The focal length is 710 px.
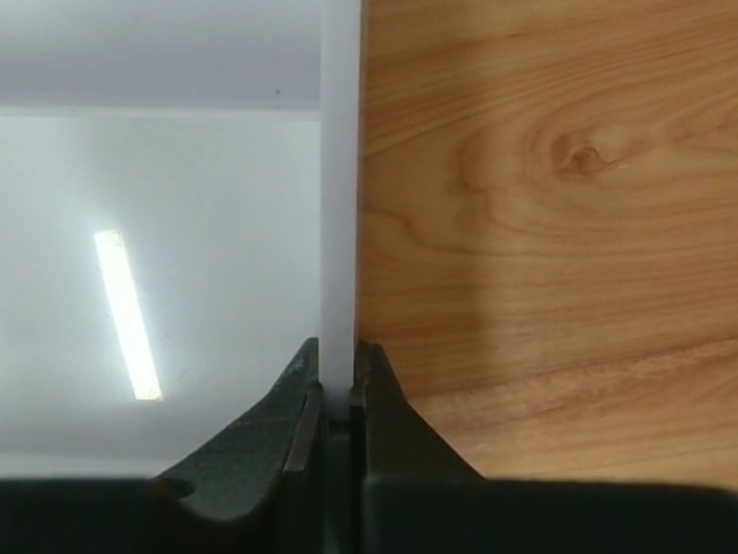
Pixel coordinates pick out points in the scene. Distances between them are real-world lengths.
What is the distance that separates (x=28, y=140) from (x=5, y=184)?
0.038ft

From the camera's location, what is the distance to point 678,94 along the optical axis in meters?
0.139

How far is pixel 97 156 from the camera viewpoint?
0.149 m

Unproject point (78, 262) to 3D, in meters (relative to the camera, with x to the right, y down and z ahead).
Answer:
(-0.064, -0.003, 0.157)

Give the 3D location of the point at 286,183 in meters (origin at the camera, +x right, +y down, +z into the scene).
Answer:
(-0.017, -0.020, 0.149)

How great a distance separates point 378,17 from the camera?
0.137 m

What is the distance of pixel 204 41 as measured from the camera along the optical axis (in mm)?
141

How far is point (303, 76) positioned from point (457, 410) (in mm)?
80

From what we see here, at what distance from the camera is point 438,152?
0.143 m

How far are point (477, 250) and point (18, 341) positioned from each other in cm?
10.7

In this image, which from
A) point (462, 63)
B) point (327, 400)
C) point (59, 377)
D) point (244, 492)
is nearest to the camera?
point (244, 492)

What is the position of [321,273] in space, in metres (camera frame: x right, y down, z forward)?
(-0.010, -0.001, 0.152)

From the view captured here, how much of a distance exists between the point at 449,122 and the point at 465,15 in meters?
0.021

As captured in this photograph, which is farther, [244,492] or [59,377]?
[59,377]

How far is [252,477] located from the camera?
0.078 metres

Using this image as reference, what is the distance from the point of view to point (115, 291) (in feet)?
0.520

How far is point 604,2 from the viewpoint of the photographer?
5.29 inches

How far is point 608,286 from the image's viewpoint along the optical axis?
150mm

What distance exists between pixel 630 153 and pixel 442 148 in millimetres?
38

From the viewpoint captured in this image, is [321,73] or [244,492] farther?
[321,73]

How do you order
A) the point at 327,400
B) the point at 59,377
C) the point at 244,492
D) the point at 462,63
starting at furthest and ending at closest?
1. the point at 59,377
2. the point at 462,63
3. the point at 327,400
4. the point at 244,492

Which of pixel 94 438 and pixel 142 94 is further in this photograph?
pixel 94 438
